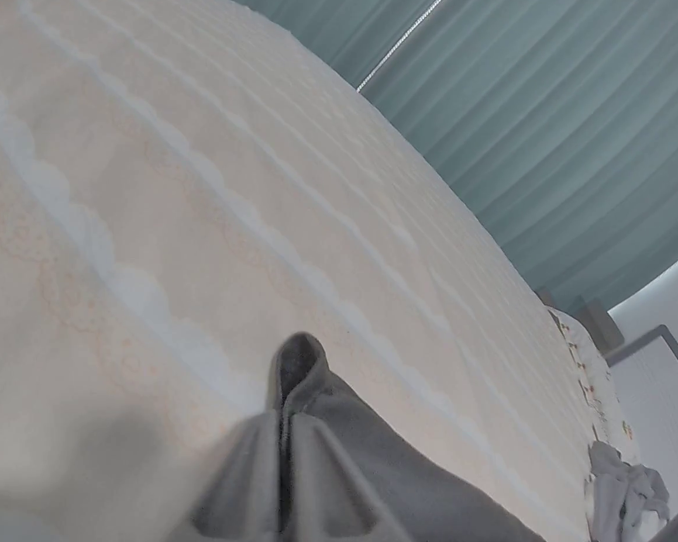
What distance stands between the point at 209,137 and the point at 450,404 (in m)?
0.23

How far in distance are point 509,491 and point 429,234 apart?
28.8 cm

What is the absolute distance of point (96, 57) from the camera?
0.13 m

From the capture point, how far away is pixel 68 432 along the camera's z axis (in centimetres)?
5.1

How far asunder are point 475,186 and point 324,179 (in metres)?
1.30

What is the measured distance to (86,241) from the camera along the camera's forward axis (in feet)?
0.26

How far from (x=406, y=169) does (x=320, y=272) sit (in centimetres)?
47.5

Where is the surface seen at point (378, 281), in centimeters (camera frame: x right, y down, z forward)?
(2.7, 0.7, 20.9)

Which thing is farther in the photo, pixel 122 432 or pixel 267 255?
pixel 267 255

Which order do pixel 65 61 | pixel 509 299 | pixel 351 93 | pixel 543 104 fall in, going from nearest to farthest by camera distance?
pixel 65 61, pixel 509 299, pixel 351 93, pixel 543 104

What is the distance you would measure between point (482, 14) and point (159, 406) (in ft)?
5.07

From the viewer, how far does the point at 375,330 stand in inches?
6.83

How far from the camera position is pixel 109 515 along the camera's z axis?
0.156 ft

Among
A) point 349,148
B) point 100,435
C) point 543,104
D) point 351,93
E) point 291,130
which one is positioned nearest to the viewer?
point 100,435

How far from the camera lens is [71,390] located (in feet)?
0.19

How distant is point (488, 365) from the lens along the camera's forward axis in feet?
0.92

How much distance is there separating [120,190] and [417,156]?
92.7 centimetres

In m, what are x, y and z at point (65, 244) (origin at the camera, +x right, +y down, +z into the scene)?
(-0.088, -0.008, 0.074)

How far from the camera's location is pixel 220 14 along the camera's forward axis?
1.407ft

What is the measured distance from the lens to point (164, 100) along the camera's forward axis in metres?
0.15

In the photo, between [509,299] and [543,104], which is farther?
[543,104]

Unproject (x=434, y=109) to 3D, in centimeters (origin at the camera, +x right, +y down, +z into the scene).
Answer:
(43.4, -69.0, 121.6)

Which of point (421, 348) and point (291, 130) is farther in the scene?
point (291, 130)
